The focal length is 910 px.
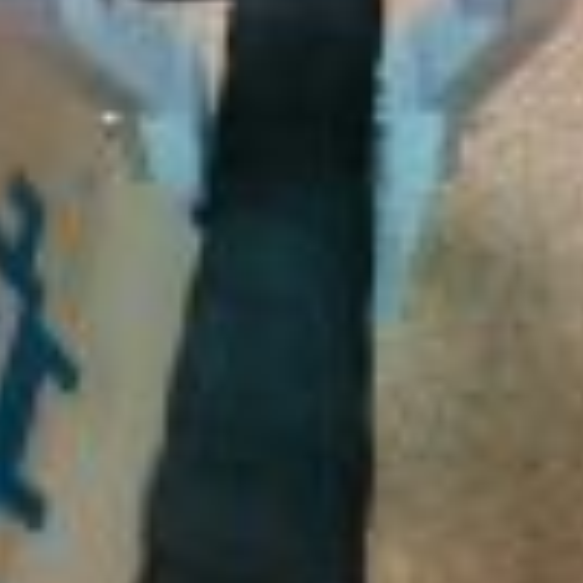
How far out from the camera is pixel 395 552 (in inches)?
10.45

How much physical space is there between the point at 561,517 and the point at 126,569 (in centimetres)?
12.2

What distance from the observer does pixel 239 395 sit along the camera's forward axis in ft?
0.39

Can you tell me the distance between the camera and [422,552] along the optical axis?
26.4cm

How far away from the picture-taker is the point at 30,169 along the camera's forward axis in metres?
0.20

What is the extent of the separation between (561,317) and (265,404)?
198mm

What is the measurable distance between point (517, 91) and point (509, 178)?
42mm

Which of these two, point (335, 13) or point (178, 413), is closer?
point (178, 413)

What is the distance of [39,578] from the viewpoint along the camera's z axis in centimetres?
20.2

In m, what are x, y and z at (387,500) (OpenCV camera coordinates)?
(0.029, 0.062, 0.274)

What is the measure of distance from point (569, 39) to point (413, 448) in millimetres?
180

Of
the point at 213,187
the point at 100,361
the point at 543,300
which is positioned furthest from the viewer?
the point at 543,300

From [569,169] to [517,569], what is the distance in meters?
0.14

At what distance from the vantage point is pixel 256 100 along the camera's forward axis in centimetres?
14.7

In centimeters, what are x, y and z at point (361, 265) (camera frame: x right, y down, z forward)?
(1.0, -0.4, 13.6)

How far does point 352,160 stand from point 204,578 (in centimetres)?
6.6

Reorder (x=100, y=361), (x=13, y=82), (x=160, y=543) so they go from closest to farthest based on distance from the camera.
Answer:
1. (x=160, y=543)
2. (x=13, y=82)
3. (x=100, y=361)

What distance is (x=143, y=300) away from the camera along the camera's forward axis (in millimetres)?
270

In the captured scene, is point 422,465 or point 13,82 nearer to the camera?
point 13,82

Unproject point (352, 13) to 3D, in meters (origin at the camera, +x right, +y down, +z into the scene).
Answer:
(0.010, -0.048, 0.156)

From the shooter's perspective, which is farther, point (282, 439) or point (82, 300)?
point (82, 300)

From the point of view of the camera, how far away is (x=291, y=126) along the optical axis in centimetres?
14.3

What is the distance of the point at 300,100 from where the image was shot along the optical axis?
14.5 cm
